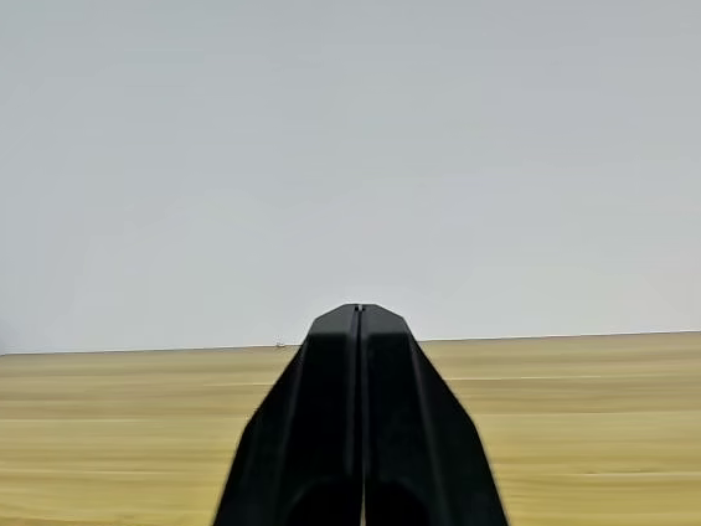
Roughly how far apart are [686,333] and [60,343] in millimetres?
1160

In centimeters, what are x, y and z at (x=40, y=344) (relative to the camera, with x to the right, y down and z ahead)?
(-63.5, 16.7, 78.5)

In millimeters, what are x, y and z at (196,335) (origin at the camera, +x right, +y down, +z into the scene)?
(-297, 141, 734)

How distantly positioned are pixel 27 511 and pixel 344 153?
1.862ft

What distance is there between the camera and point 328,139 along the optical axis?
63.5 cm

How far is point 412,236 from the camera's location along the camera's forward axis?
2.110 ft

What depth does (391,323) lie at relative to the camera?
0.274 feet

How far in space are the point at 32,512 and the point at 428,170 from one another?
61.1cm

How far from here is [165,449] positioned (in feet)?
1.236

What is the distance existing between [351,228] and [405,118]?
0.197 meters

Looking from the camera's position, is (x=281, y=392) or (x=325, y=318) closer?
(x=281, y=392)

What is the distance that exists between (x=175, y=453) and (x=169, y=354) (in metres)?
0.397

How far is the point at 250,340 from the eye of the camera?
72.0cm

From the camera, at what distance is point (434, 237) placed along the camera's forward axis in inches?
25.09

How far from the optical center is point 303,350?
73 millimetres

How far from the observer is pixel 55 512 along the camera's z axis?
293mm

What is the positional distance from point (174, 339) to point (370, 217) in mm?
450

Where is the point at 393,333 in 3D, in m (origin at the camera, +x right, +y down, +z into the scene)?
(0.009, 0.015, 0.077)

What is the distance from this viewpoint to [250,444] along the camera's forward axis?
60 millimetres
